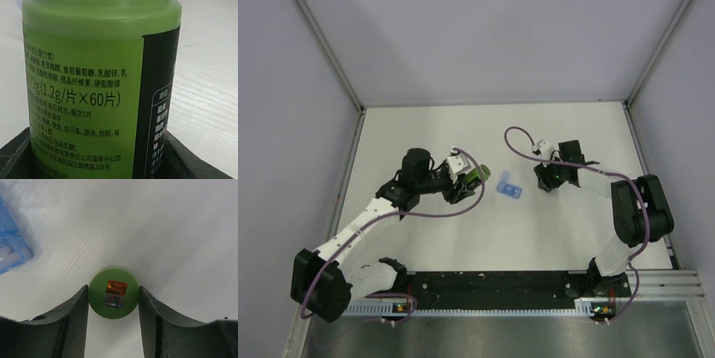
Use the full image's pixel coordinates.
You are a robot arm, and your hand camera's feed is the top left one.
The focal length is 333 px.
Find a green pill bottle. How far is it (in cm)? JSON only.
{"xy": [98, 104], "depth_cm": 9.2}
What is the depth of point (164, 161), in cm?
12.1
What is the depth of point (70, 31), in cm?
8.5
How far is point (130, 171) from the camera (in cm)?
10.3
